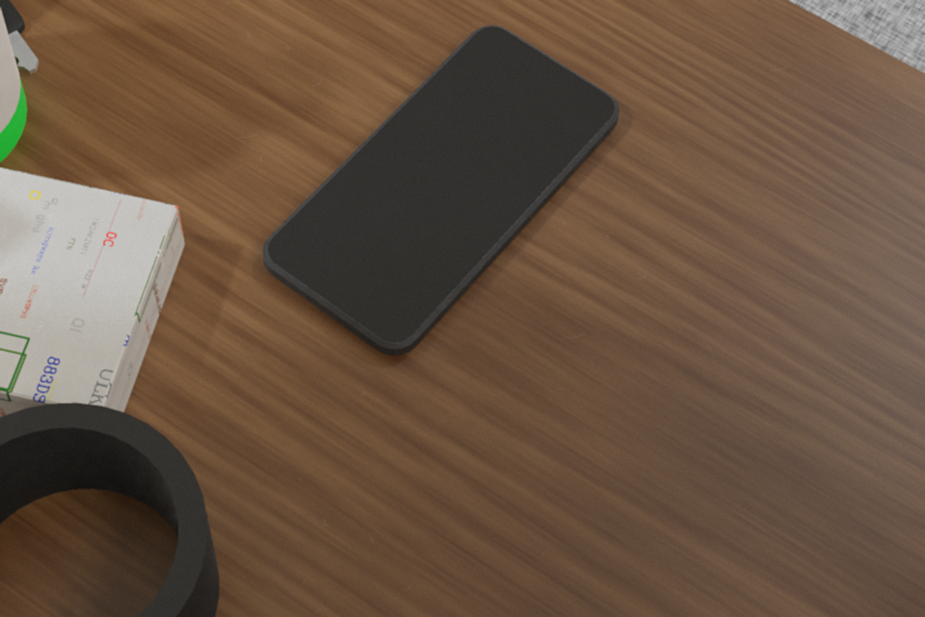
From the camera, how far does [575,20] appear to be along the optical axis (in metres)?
0.742

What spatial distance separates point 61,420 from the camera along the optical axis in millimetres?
591

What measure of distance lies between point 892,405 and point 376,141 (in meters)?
0.217

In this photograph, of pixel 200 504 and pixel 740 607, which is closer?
pixel 200 504

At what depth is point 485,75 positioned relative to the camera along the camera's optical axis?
0.716m

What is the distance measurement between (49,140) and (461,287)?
172 millimetres

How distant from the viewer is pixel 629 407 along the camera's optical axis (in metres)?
0.655

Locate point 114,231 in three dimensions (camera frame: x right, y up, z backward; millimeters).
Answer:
(-124, 27, -651)

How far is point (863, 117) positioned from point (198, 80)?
0.264 meters

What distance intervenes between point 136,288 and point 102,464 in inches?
2.58

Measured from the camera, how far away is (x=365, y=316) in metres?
0.660

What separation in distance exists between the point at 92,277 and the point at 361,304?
0.316 feet

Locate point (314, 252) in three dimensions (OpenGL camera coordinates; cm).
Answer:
(-5.5, 2.1, -67.3)

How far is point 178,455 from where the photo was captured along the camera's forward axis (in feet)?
1.923

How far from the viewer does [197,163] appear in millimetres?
700

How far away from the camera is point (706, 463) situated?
2.116ft

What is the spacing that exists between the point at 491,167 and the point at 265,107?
9.4 cm

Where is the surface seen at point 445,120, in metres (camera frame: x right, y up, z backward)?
(-0.007, 0.073, -0.705)

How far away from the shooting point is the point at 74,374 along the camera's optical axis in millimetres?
622

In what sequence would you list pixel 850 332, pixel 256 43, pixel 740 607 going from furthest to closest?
pixel 256 43 → pixel 850 332 → pixel 740 607

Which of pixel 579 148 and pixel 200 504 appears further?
pixel 579 148

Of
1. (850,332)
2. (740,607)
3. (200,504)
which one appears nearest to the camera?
(200,504)
